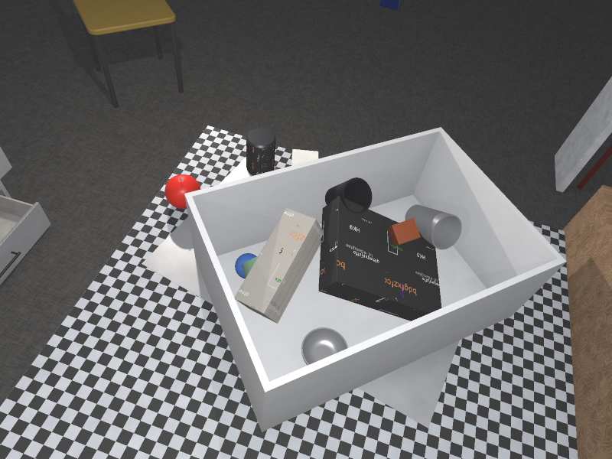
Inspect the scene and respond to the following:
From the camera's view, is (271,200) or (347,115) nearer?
(271,200)

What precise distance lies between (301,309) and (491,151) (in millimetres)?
2091

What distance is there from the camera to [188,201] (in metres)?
0.830

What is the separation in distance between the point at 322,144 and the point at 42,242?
4.797 feet

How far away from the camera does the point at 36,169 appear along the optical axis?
220.5 cm

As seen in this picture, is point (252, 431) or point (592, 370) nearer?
point (252, 431)

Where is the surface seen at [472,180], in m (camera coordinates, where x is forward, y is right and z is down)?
(0.979, 0.363, -0.108)

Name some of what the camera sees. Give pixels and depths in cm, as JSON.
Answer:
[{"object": "box", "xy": [281, 265], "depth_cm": 81.9}, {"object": "cup", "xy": [429, 222], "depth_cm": 94.5}, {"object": "bowl", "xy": [321, 344], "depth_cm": 91.1}]

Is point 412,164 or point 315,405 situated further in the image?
point 412,164

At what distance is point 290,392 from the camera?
69.1cm

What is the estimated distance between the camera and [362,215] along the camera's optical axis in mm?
901

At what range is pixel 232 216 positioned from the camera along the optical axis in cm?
93.5

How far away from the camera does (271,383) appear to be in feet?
2.102

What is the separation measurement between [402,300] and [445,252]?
0.289 meters

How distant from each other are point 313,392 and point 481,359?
399 mm

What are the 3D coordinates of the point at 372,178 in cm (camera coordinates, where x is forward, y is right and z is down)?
(105.8, 15.8, -12.0)

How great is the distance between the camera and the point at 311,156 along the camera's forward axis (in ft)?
3.989

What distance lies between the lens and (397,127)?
105.57 inches
